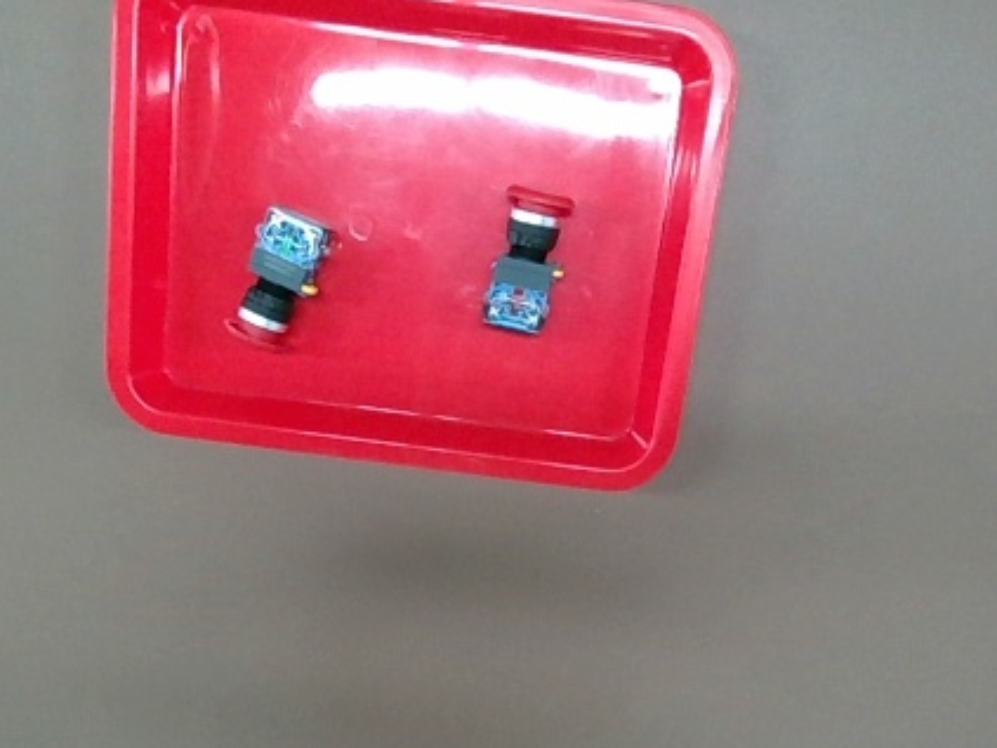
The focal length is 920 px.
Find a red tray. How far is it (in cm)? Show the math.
Location: (368, 100)
Edge pixels: (112, 181), (706, 256)
Span in the image = sqrt((706 - 112)**2 + (256 - 181)**2) = 599 px
True span ~ 33.1 cm
Depth = focal length * true span / span in the image = 920 * 33.1 / 599 = 50.8 cm
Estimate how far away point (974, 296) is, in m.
0.53
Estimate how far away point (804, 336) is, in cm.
54.0
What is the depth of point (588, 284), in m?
0.54
